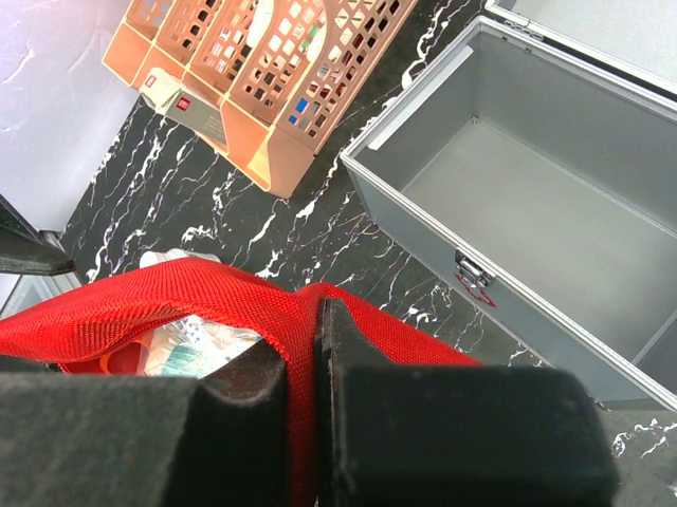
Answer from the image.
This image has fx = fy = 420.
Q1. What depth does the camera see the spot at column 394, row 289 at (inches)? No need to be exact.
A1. 18 in

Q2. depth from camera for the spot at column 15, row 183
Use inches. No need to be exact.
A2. 26 in

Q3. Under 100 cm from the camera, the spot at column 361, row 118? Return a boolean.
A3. True

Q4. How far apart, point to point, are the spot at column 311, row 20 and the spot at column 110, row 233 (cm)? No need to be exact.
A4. 45 cm

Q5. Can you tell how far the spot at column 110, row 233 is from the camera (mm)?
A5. 667 mm

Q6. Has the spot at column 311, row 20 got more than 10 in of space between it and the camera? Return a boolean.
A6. True

